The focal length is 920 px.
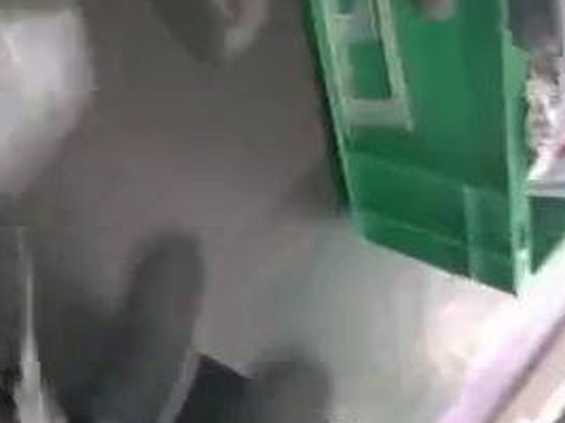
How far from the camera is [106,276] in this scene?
0.38m

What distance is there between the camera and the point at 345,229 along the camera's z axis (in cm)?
53.5

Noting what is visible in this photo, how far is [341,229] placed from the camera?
53.2cm

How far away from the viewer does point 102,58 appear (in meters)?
0.33

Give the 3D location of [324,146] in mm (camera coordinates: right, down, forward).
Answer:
(19, -32, 481)

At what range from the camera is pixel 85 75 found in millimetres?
327

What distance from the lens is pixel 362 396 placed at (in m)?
0.66

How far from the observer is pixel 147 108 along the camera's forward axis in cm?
36.0

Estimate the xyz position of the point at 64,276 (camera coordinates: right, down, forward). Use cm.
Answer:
(-8.7, 2.6, 35.9)

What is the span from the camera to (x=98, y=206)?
35.9 cm

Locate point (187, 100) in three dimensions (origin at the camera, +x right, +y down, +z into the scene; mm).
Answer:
(-40, -45, 378)

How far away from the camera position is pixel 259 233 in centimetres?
46.5
